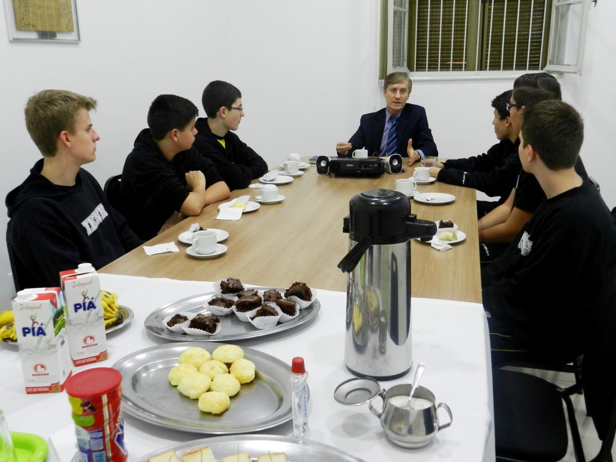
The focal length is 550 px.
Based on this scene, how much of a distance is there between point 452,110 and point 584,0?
1.24 m

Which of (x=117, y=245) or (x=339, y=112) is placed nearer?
(x=117, y=245)

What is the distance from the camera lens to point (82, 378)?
74cm

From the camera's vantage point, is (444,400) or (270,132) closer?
(444,400)

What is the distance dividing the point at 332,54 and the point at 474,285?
3752 mm

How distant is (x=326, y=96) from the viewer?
4909 millimetres

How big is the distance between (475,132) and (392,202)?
13.2 ft

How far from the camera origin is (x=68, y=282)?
955mm

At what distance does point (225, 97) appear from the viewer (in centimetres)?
306

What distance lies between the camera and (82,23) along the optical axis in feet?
10.3

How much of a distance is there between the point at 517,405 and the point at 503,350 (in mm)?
232

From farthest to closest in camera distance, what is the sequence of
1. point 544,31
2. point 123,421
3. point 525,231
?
point 544,31, point 525,231, point 123,421

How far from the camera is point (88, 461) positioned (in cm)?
73

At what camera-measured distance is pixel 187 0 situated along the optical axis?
4290 mm

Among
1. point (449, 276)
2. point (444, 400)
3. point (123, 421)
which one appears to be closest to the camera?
point (123, 421)

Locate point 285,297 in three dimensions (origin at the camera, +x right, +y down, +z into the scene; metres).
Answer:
(-0.05, 0.15, 1.26)

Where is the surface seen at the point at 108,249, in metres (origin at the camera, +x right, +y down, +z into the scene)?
(-0.73, 0.07, 1.99)

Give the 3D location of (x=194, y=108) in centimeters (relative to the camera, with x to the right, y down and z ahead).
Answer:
(-52, -56, 250)

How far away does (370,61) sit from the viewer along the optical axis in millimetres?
4701

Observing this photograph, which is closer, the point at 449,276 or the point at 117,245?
the point at 449,276

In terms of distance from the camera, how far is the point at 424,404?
84cm

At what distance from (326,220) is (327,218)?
0.14 feet

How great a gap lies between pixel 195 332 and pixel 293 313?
0.21 m
